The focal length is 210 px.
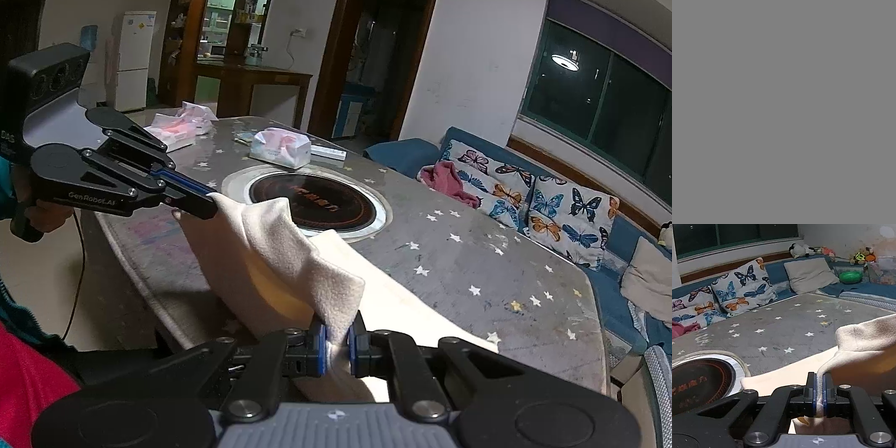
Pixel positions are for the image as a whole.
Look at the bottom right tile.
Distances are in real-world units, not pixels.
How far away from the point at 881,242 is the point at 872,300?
37.60 inches

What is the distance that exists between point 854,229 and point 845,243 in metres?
0.238

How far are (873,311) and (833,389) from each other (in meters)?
0.567

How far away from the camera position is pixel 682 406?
1.163ft

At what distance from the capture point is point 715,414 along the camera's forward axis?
3.33 inches

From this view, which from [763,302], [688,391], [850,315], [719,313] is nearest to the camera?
[688,391]

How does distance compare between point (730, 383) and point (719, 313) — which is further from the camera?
point (719, 313)

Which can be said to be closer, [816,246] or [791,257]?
[791,257]

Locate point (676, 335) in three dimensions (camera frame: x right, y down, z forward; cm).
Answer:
(-80.8, 0.5, 142.5)

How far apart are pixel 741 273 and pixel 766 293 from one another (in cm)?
34.4

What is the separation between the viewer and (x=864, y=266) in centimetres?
221.4

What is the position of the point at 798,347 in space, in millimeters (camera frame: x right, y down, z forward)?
(34, 26, 485)

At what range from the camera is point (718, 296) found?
1960 mm

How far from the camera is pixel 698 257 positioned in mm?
2325

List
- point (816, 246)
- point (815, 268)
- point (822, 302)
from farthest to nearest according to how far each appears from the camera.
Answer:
1. point (816, 246)
2. point (815, 268)
3. point (822, 302)

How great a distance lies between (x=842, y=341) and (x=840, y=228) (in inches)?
111.79

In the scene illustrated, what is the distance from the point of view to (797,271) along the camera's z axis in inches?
93.28

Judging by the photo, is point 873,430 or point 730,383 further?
point 730,383

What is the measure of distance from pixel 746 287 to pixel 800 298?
131.1 centimetres

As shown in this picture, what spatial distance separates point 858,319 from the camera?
1.872 feet

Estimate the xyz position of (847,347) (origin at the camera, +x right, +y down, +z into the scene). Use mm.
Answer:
(55, 10, 177)

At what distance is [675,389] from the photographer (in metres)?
0.412

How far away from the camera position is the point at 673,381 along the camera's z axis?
44.1 cm
